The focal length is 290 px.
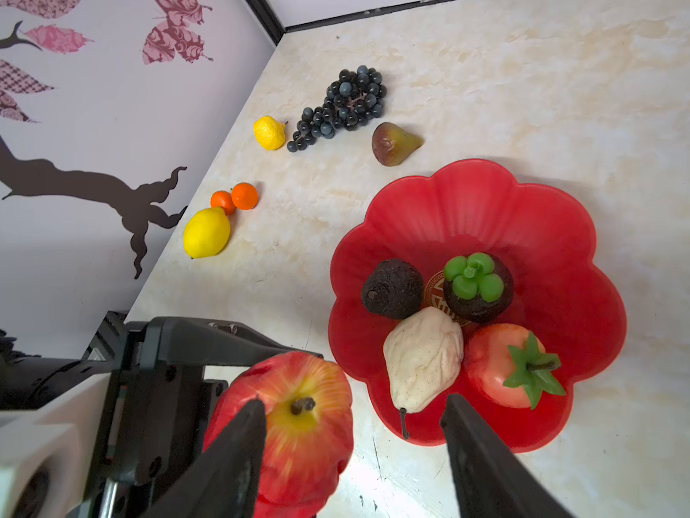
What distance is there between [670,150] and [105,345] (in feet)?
2.952

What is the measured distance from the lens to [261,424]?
9.5cm

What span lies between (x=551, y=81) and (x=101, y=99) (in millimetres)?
718

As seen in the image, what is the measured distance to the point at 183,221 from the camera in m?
0.620

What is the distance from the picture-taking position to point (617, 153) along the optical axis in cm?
28.1

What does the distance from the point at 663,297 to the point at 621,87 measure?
21.5 centimetres

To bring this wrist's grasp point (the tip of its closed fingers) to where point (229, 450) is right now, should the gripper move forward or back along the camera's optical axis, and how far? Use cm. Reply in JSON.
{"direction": "back", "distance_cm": 2.2}

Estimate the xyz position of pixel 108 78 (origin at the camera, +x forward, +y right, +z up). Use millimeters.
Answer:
(526, -425, 303)

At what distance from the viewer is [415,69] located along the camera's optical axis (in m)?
0.452

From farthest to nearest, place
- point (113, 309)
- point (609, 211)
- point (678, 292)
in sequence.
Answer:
point (113, 309), point (609, 211), point (678, 292)

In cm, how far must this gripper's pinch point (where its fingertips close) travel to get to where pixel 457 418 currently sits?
3.2

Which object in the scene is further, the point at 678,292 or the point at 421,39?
the point at 421,39

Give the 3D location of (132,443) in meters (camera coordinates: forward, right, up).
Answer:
(0.145, -0.102, -0.082)

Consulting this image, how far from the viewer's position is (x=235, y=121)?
67.0cm

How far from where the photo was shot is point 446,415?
0.097 metres

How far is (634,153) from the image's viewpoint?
10.78 inches

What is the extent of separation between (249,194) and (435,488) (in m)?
0.456

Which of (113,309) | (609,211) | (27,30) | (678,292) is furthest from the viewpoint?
(113,309)

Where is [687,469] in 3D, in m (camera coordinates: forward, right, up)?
(0.200, 0.240, -0.137)

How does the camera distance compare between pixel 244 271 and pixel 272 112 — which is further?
pixel 272 112

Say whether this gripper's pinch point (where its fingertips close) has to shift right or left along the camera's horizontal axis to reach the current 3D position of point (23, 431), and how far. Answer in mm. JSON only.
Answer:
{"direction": "left", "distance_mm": 105}

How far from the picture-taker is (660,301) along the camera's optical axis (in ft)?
0.763

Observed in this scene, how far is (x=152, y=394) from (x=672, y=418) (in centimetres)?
34.8

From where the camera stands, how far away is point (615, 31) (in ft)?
1.048

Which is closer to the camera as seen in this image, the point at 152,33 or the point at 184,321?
the point at 184,321

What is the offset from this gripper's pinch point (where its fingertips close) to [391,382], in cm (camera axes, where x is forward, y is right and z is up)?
(16.0, 3.7, -5.2)

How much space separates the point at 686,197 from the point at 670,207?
0.045 feet
